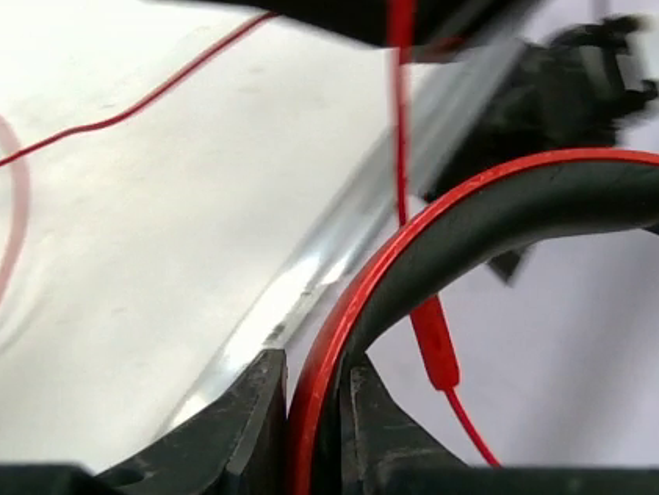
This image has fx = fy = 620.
(1) Which is at a greater distance from the camera, point x=274, y=254 or the headband near x=553, y=195?
Solution: point x=274, y=254
(2) Which is at a greater distance from the camera, point x=443, y=169 or point x=127, y=138?
Solution: point x=443, y=169
(3) Which is at a greater distance from the camera, point x=64, y=166 or point x=562, y=439?
Solution: point x=562, y=439
(4) How much distance separates the camera from point x=227, y=235, in inches?
Solution: 16.7
(5) how far apart point x=227, y=235 and the headband near x=553, y=195
I need it in inches.
Solution: 12.1
(6) depth from camera for point x=240, y=86
I need it in inches.
Solution: 17.6
